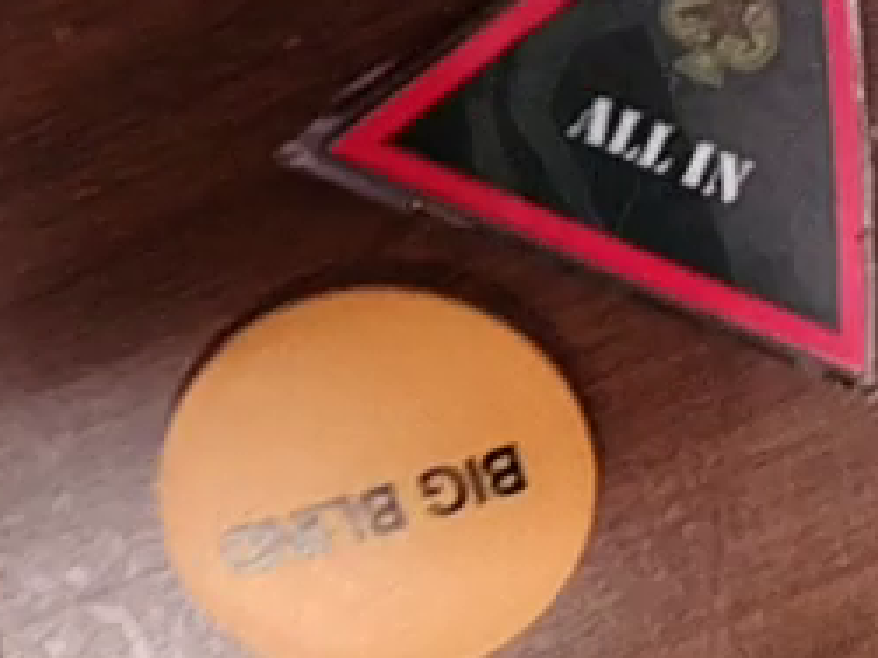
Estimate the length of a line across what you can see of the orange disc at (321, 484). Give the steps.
True span ≈ 4.8 cm
Edges: (162, 484), (596, 484)
Span in the image = 596 − 162 = 434 px
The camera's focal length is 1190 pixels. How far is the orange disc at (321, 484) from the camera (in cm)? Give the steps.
Depth = focal length × true span / span in the image = 1190 × 4.8 / 434 = 13.2 cm
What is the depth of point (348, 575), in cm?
12.8
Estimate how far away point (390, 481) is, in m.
0.126
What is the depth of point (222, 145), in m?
0.123
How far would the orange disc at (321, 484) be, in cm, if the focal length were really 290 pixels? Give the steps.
Depth = focal length × true span / span in the image = 290 × 4.8 / 434 = 3.2 cm
